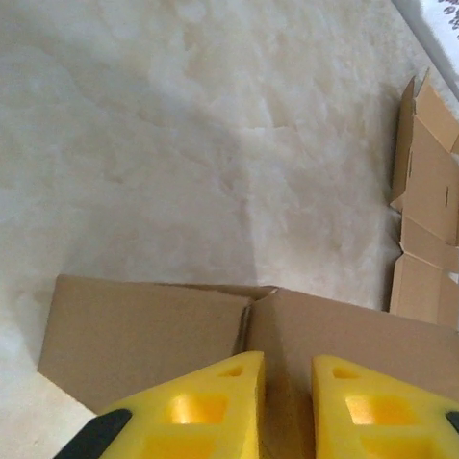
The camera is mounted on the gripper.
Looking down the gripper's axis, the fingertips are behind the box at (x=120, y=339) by 2 in.
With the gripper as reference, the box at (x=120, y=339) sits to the left.
